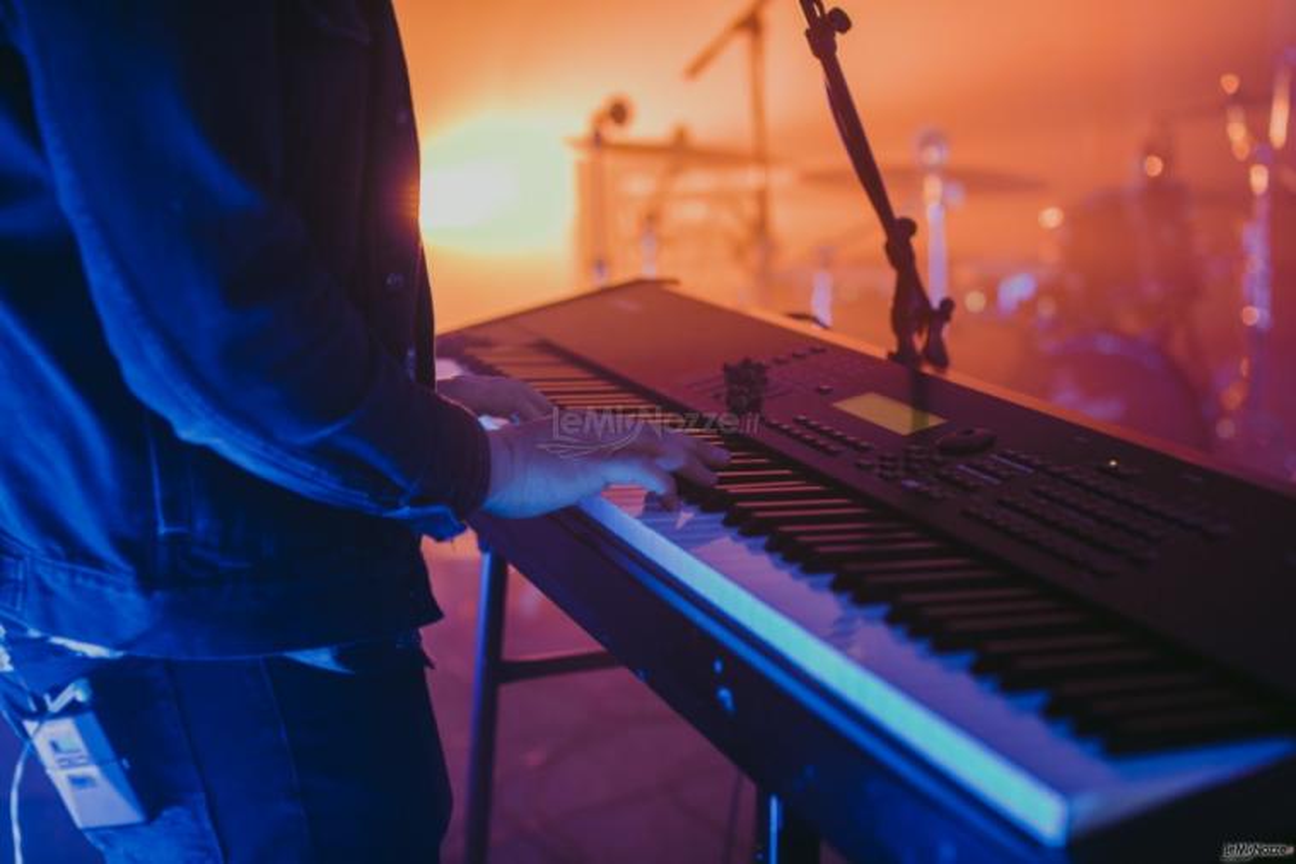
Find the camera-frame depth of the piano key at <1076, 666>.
around 77.5 cm
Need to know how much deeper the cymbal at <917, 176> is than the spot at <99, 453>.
around 143.7 cm
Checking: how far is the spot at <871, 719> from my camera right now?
around 78.7 cm
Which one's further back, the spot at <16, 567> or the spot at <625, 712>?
the spot at <625, 712>
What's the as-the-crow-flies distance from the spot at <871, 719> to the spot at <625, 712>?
around 94.0 cm
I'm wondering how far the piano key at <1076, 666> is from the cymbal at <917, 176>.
around 159.0 cm
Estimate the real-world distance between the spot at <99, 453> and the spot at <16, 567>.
around 9.0 cm
